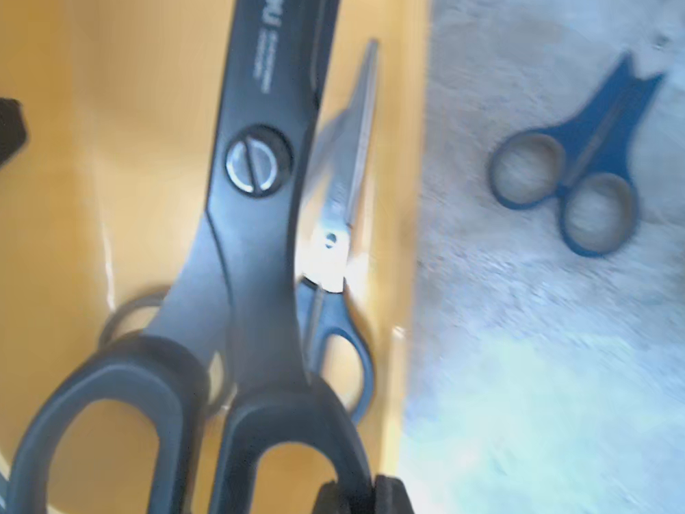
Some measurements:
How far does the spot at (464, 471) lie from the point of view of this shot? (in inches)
About 8.5 inches from the camera.
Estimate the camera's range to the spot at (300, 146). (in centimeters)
I'd estimate 7.4 centimeters.
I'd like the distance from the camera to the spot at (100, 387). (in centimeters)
The camera is 8.2 centimeters from the spot at (100, 387).
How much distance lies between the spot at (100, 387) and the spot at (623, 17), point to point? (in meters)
Around 0.231 meters.
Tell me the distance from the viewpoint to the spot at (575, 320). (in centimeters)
Its depth is about 20.0 centimeters.
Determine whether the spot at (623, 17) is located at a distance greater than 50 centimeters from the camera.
no
